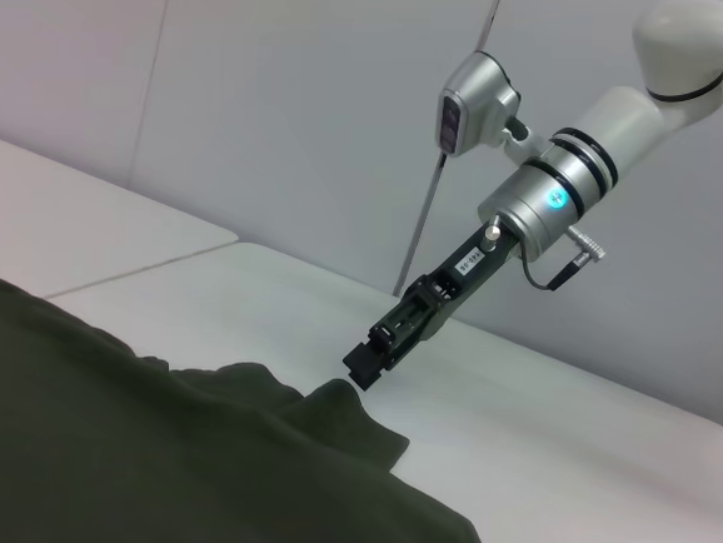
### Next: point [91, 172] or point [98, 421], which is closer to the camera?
Should be point [98, 421].

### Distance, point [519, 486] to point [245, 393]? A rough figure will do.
Straight line: 198 millimetres.

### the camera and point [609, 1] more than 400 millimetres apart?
yes

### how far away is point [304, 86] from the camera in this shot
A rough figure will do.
Point [304, 86] sits about 841 millimetres away.

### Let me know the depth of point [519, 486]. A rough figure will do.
Roughly 528 millimetres.

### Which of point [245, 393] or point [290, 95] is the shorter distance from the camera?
Point [245, 393].

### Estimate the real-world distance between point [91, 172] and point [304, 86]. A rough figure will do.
It comes to 306 millimetres.

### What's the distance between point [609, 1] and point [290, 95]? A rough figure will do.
Somewhere around 339 millimetres.

